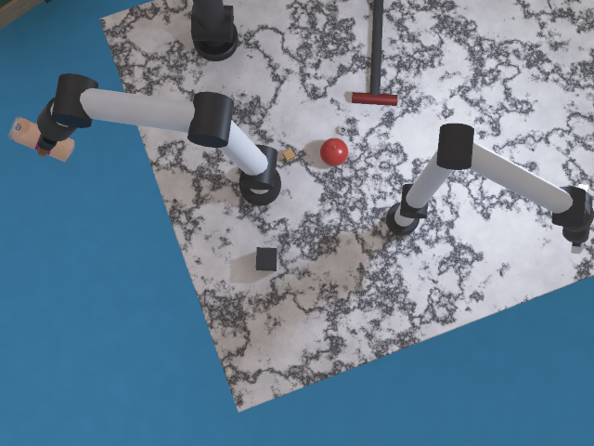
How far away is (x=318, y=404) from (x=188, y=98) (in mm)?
1037

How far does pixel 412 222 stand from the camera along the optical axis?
189.1cm

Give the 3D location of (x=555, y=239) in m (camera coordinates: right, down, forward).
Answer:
(0.616, 0.039, 1.925)

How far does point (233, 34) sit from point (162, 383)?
1095 mm

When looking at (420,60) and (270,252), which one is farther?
(420,60)

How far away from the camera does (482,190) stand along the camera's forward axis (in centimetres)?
194.7

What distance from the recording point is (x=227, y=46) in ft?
6.477

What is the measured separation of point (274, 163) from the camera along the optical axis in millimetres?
1768

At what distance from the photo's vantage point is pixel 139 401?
2.453 m

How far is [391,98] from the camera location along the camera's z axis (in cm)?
196.3

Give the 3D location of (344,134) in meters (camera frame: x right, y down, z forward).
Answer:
(0.116, -0.216, 1.969)

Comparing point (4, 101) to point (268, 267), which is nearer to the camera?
point (268, 267)

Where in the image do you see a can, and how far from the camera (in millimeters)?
(32, 135), 1738 millimeters

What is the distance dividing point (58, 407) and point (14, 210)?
0.635m

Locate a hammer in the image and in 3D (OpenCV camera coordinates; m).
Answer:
(376, 65), at (0.194, -0.386, 1.982)

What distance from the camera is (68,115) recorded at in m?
1.522

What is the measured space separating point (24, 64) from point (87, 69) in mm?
209

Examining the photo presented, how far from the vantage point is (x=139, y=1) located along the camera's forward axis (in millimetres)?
2726

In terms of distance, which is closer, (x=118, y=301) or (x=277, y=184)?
(x=277, y=184)
